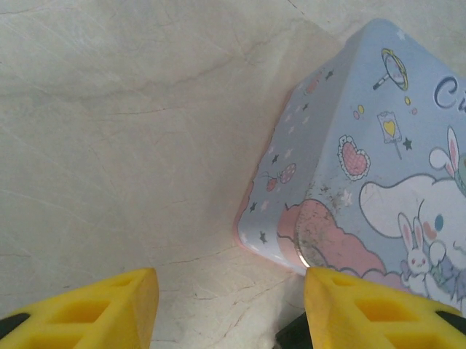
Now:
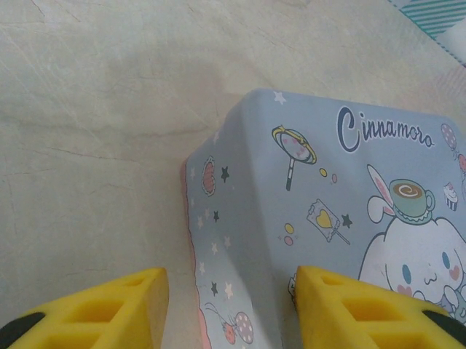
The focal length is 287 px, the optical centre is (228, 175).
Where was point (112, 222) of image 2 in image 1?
[180, 163]
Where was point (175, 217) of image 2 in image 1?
[227, 146]
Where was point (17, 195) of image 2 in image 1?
[103, 158]
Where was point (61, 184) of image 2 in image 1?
[131, 141]
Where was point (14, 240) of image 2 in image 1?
[115, 192]
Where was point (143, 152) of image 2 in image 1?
[184, 97]
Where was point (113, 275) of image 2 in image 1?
[193, 203]
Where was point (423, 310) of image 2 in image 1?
on the gripper
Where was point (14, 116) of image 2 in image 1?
[74, 95]
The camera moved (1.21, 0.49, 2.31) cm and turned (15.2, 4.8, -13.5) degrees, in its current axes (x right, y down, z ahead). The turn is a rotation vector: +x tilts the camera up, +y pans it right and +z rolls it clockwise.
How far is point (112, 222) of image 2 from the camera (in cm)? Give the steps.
Match in image 1: (180, 163)
Lens distortion: small
Corrected for the turn = (180, 163) rotated by (-15.2, -4.8, 13.5) degrees = (149, 226)
Shift in x = 149 - 112 = 37 px
Pixels from centre = 149 - 228 = -79 px
Depth = (focal length * move right - pixels from centre * move ahead) / shift = (287 * 1.21 - (-79) * 2.31) / 37 = (347.27 - (-182.49)) / 37 = 529.76 / 37 = 14.3 cm
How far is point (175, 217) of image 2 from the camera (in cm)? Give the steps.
Match in image 1: (227, 146)
Lens distortion: small
Corrected for the turn = (227, 146) rotated by (-15.2, -4.8, 13.5) degrees = (201, 220)
Shift in x = 201 - 175 = 26 px
Pixels from centre = 201 - 228 = -27 px
Depth = (focal length * move right - pixels from centre * move ahead) / shift = (287 * 1.21 - (-27) * 2.31) / 26 = (347.27 - (-62.37)) / 26 = 409.64 / 26 = 15.8 cm
